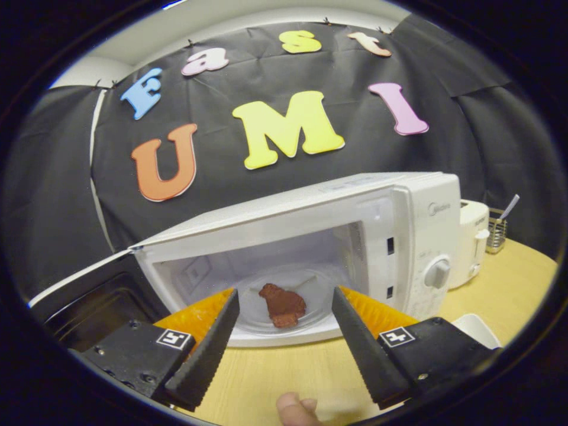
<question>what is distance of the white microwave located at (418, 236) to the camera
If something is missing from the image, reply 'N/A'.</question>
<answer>15.6 cm</answer>
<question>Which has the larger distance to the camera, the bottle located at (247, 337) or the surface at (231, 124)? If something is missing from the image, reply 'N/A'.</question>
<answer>N/A</answer>
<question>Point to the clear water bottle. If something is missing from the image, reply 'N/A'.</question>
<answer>N/A</answer>
